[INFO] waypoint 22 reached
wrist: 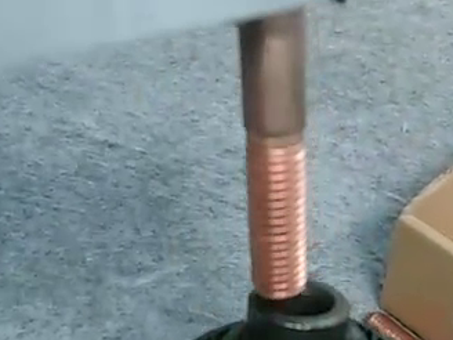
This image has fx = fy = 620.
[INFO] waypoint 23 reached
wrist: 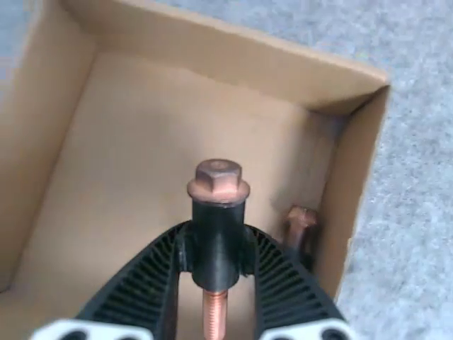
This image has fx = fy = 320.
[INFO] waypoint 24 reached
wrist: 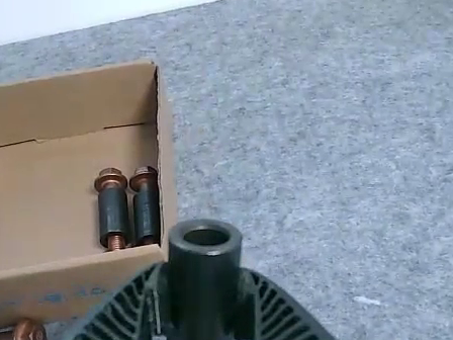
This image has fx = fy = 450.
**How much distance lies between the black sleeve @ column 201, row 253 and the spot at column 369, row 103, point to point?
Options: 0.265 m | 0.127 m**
0.265 m

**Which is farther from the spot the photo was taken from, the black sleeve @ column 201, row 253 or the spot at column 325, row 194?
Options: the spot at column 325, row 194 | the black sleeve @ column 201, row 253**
the spot at column 325, row 194

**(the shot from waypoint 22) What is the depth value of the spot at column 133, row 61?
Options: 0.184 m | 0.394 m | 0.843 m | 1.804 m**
0.394 m

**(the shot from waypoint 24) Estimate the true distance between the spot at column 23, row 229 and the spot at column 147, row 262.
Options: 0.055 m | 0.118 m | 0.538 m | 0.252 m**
0.118 m

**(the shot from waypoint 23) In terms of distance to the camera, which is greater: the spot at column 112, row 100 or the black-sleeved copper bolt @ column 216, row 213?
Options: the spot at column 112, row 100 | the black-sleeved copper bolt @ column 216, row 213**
the spot at column 112, row 100

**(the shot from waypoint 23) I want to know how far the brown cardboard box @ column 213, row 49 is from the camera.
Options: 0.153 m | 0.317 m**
0.153 m

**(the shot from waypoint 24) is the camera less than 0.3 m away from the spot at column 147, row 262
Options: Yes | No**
Yes

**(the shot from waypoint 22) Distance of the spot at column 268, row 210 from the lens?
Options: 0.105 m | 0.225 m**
0.105 m

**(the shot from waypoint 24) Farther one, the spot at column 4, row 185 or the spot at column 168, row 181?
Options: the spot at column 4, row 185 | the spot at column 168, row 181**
the spot at column 4, row 185

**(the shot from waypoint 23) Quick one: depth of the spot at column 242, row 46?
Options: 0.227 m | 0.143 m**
0.143 m

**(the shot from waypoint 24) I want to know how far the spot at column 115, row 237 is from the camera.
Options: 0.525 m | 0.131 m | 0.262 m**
0.262 m

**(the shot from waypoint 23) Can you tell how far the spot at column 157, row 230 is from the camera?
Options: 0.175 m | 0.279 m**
0.175 m

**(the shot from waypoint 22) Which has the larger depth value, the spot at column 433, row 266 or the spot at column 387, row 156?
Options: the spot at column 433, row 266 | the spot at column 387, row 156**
the spot at column 387, row 156

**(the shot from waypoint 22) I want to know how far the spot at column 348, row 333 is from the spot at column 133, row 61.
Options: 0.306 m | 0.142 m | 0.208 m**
0.306 m

